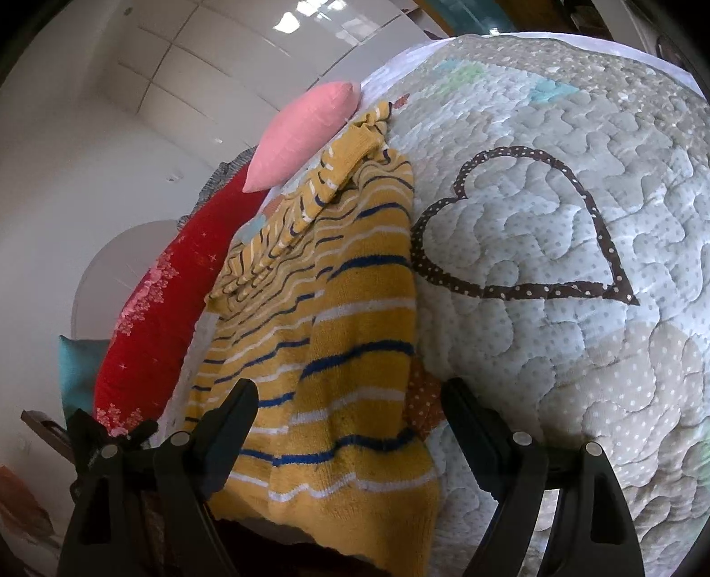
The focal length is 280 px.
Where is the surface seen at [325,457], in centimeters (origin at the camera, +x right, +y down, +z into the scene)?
(-1.2, 6.7, 9.5)

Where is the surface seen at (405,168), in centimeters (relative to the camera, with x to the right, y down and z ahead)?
(4.1, -9.7, 20.6)

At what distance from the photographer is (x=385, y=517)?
2.90 inches

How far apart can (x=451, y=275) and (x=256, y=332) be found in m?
0.180

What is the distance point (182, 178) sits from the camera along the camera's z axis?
72.27 inches

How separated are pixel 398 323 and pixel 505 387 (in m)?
0.051

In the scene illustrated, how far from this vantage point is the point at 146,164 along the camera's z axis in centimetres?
158.5

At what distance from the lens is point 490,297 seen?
0.332ft

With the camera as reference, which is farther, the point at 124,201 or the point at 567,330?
the point at 124,201

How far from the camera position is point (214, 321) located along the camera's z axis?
19.19 inches

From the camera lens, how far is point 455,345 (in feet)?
0.341

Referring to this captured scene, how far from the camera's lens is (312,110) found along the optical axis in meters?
0.552

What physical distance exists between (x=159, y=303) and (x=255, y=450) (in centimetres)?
62.3

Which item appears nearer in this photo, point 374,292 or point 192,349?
point 374,292

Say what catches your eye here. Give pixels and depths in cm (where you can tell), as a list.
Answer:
- quilt (557, 221): 9.0 cm
- teal cushion (76, 370)

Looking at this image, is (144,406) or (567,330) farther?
(144,406)

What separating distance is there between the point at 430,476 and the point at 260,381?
142 millimetres

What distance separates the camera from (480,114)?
17.9 centimetres
